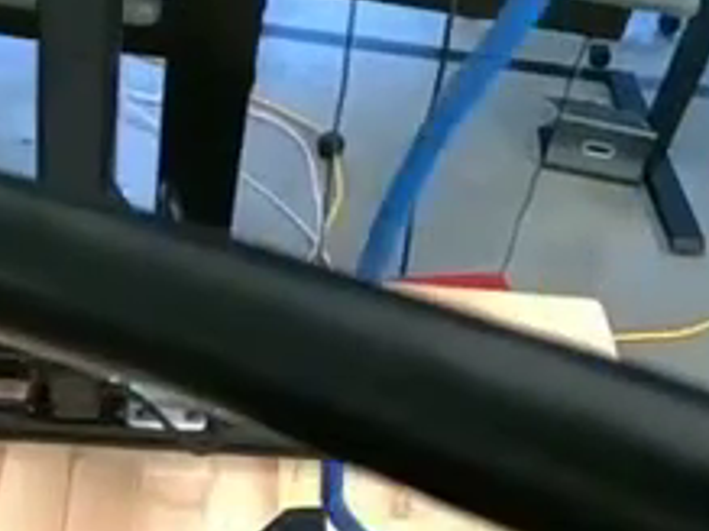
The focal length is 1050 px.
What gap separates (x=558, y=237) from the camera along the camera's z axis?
230.2 cm

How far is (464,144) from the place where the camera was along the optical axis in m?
2.528

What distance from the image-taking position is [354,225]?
2173mm

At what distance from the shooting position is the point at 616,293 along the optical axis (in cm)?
218.3

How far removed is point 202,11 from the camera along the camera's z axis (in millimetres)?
840

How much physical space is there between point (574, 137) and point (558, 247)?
1.291 ft

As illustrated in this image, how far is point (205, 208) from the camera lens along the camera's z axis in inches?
36.92

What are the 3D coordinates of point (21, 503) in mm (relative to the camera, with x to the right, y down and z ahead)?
(-202, 145, 622)

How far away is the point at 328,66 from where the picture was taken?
8.663 feet

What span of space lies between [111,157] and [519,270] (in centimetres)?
168.0

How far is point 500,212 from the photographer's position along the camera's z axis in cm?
233.0

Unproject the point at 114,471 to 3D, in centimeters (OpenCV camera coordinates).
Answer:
(-15.2, 13.1, 65.4)

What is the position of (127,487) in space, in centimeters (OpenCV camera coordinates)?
(-14.2, 14.0, 64.6)

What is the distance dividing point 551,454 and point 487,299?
0.807 meters

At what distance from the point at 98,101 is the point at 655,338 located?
1.731 meters

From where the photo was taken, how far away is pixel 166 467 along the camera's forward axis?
0.662m
